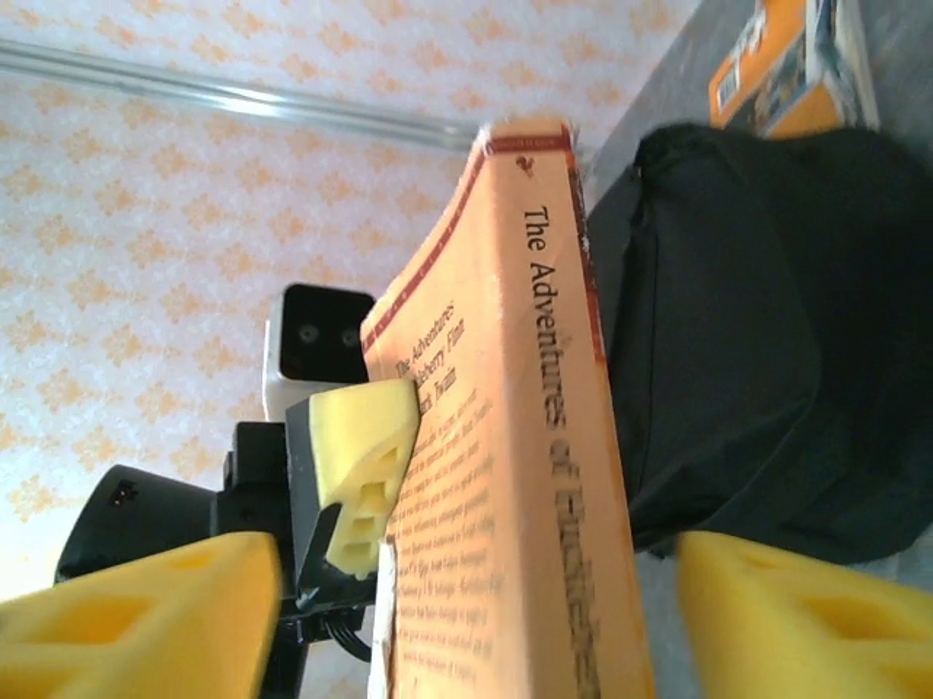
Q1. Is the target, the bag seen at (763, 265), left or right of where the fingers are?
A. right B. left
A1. A.

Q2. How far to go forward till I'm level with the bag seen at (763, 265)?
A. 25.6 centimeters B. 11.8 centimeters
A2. A.

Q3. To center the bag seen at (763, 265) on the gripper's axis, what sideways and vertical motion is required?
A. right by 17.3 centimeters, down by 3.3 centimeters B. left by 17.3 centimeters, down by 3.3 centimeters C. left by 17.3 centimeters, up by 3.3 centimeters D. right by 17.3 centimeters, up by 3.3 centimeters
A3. A.

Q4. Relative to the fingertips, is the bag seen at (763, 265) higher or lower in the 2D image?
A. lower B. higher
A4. B.

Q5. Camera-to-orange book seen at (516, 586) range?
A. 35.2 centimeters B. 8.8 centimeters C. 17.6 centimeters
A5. B.

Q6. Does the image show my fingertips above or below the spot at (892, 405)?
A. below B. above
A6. A.

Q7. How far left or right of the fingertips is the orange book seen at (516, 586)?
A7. Right by 0.6 centimeters.

